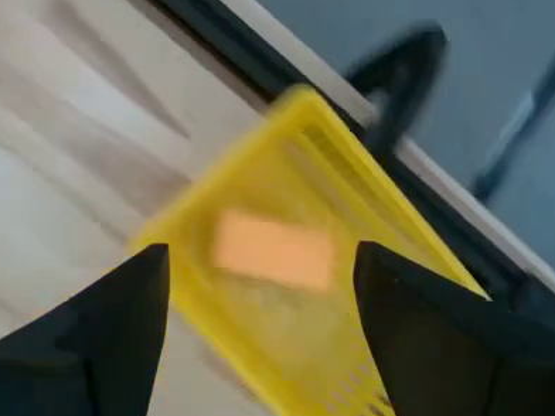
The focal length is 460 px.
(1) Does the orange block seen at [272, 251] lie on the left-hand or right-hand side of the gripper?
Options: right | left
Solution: right
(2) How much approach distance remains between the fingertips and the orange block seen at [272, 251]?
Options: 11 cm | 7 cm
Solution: 11 cm
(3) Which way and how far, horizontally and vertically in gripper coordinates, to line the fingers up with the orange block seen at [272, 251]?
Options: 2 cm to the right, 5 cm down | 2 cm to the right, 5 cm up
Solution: 2 cm to the right, 5 cm down
